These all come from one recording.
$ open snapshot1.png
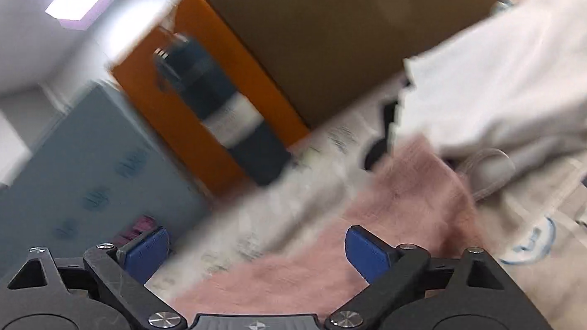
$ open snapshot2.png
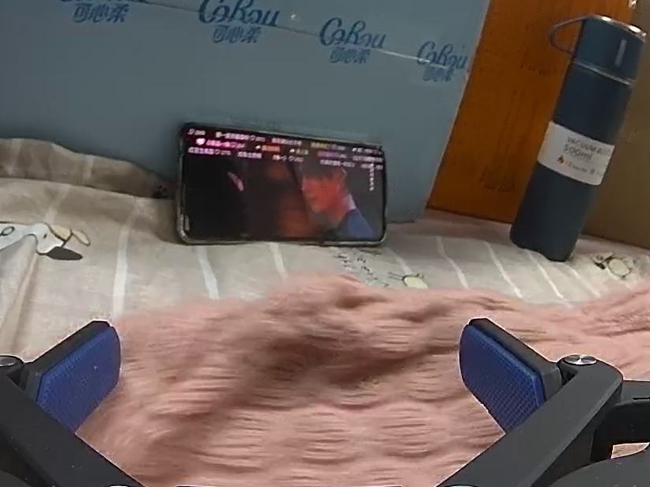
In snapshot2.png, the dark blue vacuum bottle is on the right.
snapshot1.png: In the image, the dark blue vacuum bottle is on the left.
